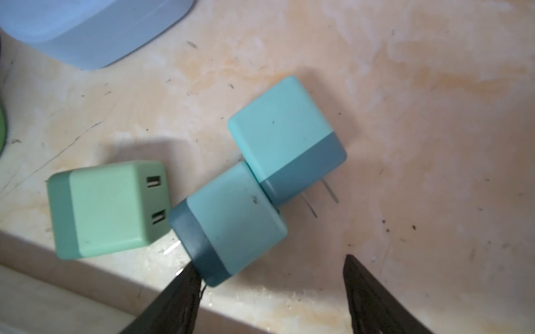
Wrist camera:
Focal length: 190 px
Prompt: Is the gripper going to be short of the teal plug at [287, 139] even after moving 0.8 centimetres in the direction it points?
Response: yes

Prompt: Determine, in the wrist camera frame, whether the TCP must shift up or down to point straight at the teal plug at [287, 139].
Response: up

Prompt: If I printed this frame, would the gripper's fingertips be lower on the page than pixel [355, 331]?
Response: no

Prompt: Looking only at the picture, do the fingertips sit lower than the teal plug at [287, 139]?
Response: yes

